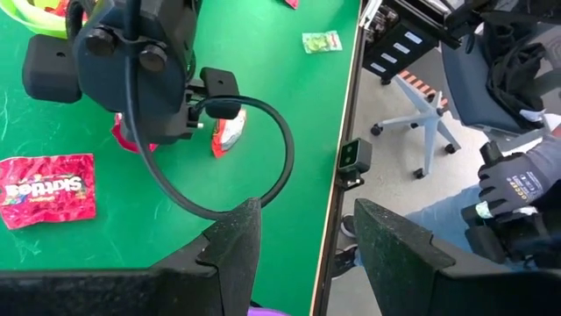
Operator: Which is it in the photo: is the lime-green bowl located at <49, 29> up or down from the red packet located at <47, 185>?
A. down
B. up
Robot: B.
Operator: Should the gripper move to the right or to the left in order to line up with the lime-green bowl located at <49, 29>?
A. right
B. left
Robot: B.
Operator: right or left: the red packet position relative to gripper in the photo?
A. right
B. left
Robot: B.
